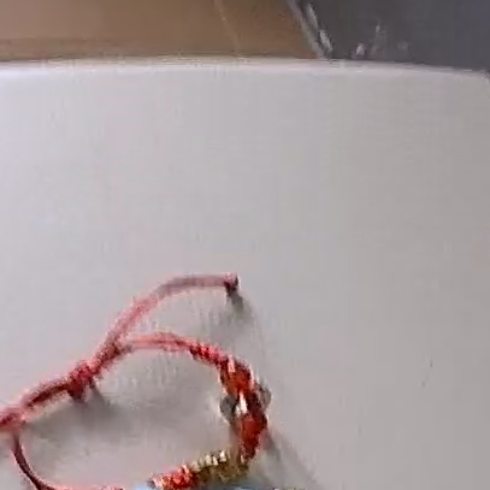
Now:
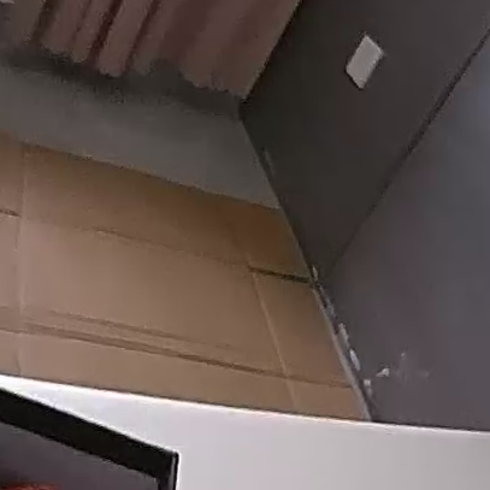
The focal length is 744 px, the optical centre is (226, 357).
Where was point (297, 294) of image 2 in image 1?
out of view
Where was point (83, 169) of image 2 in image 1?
out of view
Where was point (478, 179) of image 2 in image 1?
out of view
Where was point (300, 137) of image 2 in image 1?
out of view
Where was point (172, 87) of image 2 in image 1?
out of view
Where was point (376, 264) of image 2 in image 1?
out of view
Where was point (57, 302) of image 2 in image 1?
out of view
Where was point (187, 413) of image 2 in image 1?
out of view
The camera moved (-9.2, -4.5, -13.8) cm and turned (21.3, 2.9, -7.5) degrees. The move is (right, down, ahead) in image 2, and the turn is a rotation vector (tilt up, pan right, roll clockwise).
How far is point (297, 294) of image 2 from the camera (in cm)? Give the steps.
Match in image 1: out of view, so can't triangulate
Depth by eye ≈ 134.8 cm
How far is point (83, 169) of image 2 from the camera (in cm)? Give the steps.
Match in image 1: out of view, so can't triangulate
Depth by eye ≈ 133.7 cm
